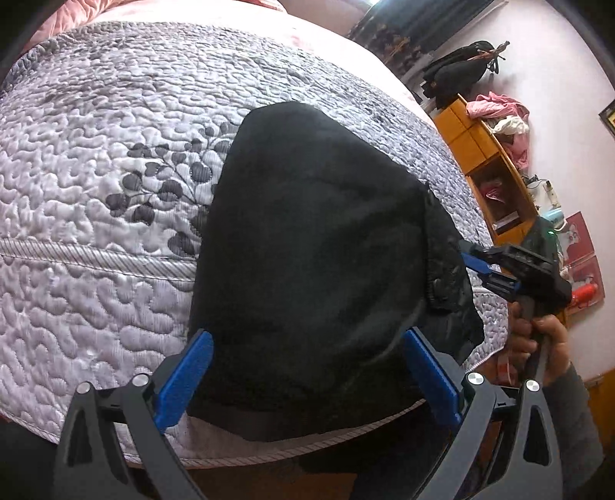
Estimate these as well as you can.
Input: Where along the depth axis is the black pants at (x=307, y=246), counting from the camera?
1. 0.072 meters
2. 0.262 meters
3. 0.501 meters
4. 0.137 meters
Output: 4.
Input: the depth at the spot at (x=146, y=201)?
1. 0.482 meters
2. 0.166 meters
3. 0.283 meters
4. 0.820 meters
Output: 2.
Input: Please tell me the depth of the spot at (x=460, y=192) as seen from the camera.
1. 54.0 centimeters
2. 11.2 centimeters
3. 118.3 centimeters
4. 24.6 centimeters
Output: 1.
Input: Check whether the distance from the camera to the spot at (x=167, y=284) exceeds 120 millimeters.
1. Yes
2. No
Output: 1.
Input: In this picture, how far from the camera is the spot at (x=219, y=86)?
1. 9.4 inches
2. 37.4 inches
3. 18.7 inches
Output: 1.
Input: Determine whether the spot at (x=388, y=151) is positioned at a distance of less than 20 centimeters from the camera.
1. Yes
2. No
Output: 2.
